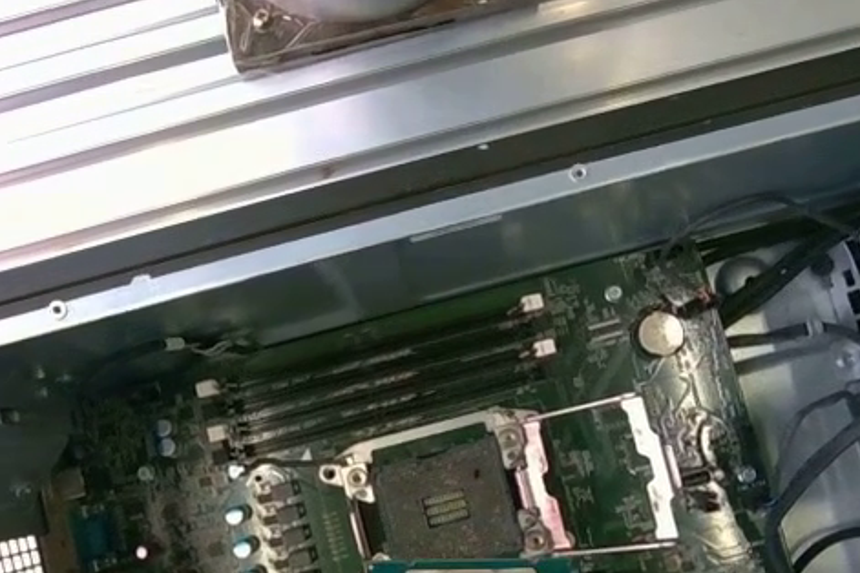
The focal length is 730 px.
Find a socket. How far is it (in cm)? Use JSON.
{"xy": [439, 502], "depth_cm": 32.3}
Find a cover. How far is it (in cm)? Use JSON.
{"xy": [627, 471], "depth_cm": 32.6}
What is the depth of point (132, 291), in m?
0.185
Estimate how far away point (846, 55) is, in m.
0.184
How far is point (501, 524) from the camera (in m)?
0.320
